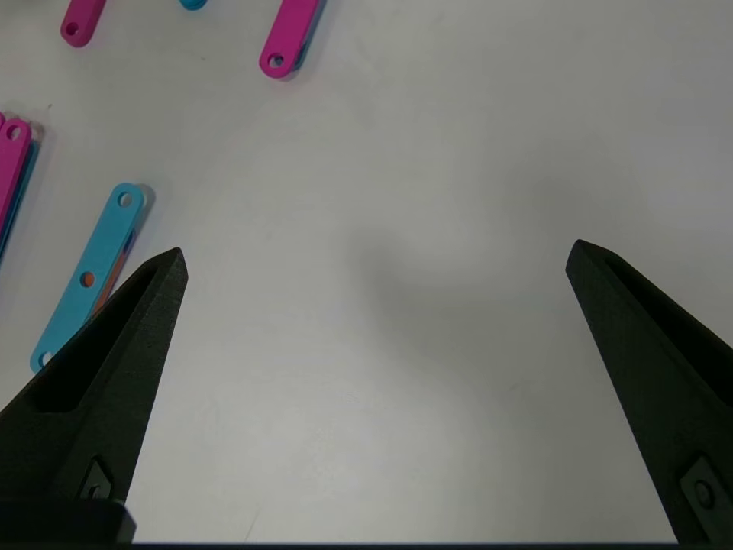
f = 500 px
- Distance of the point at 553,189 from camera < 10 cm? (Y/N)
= N
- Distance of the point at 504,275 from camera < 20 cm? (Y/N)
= N
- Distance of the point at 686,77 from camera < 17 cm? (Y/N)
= N
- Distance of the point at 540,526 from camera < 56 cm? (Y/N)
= Y
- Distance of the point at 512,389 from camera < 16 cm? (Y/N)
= N
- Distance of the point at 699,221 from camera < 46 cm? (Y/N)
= Y
